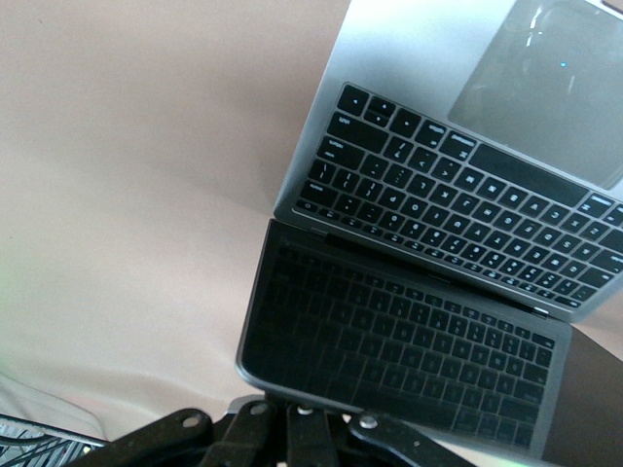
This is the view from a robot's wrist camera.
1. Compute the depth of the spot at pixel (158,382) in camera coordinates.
45.9 cm
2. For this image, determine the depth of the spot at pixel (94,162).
28.9 cm
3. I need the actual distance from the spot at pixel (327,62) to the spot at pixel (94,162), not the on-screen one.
19.3 cm
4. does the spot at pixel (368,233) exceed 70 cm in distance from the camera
no
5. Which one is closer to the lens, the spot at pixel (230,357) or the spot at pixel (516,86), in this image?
the spot at pixel (516,86)
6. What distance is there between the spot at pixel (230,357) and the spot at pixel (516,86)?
36.7 cm
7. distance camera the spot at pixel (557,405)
27.0 cm
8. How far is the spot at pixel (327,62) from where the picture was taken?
23.5 cm
